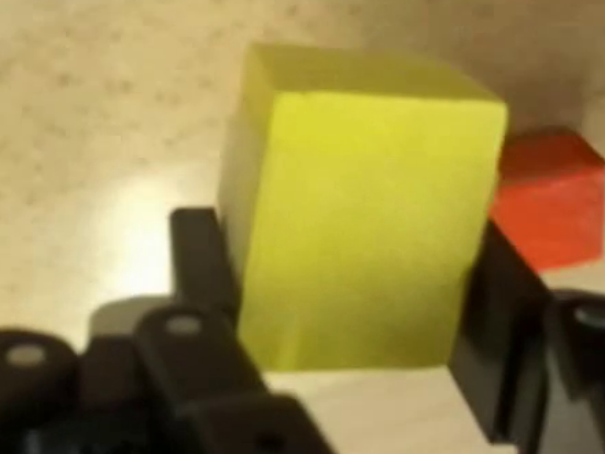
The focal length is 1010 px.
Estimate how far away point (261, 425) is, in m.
0.097
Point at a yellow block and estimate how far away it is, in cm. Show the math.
Location: (371, 213)
Edge pixels: (331, 369), (378, 53)
Span in pixels = √((378 - 331)² + (369 - 53)²) = 319 px
True span ≈ 5.1 cm
Depth = focal length · true span / span in pixels = 1010 · 5.1 / 319 = 16.1 cm
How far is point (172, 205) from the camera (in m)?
0.242
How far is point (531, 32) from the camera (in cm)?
22.7
